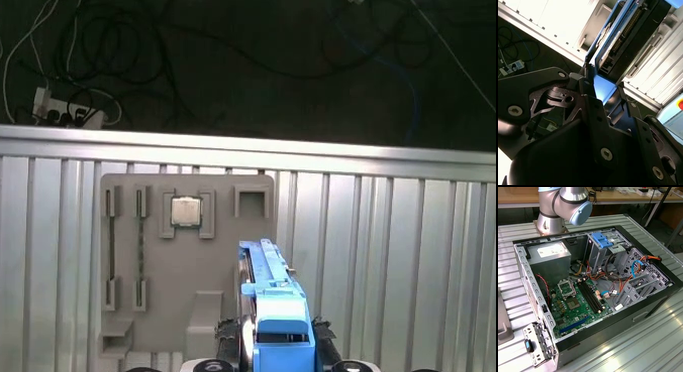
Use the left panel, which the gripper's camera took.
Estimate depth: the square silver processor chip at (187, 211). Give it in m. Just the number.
0.464

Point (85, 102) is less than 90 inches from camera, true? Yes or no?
yes

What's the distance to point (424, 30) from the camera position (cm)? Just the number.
131.2

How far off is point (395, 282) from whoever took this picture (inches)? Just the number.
19.5

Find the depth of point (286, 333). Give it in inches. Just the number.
5.4

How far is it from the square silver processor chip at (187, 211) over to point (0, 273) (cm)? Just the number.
24.4

